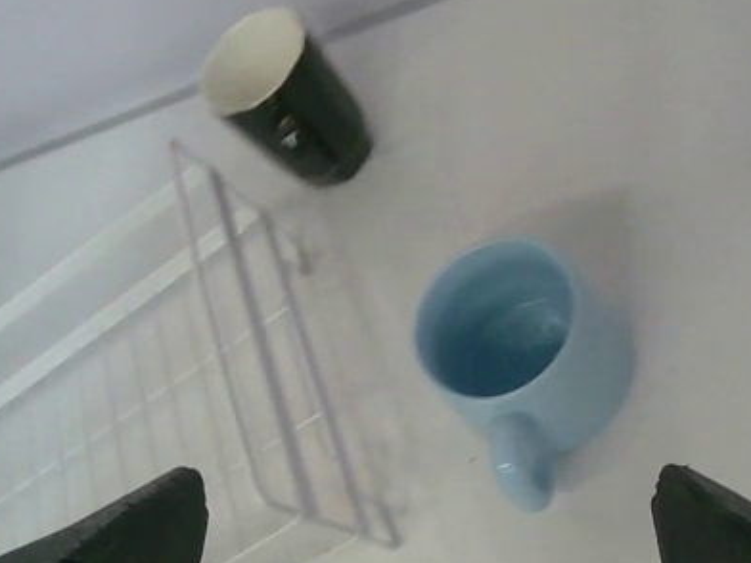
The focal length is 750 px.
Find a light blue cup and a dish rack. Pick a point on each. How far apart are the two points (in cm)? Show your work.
Light blue cup: at (522, 347), depth: about 44.9 cm
Dish rack: at (159, 353), depth: about 59.0 cm
Difference in the image plane: about 27.1 cm
Depth difference = 59.0 - 44.9 = 14.1 cm
Distance = sqrt(difference in the image plane^2 + depth difference^2) = sqrt(27.1^2 + 14.1^2) = 30.5 cm
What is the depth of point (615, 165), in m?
0.475
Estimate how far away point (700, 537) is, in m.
0.124
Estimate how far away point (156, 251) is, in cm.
63.7
